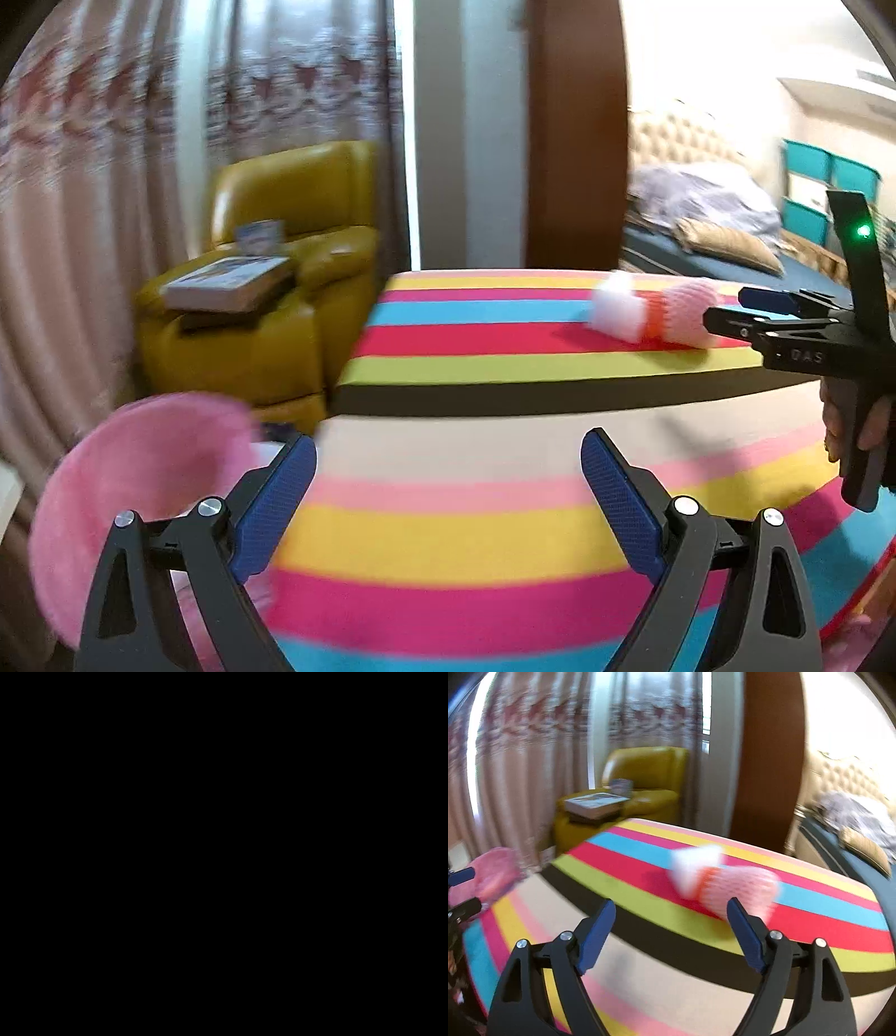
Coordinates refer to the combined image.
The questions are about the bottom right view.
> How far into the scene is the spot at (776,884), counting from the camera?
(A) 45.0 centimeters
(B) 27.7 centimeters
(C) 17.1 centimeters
C
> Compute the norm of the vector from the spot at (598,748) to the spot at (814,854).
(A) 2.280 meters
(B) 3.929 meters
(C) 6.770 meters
A
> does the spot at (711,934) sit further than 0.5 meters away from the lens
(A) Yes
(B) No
B
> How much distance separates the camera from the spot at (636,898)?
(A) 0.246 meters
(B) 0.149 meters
A
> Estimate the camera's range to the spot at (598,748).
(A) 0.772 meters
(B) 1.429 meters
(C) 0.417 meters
B
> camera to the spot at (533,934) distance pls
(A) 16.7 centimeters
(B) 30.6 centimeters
A
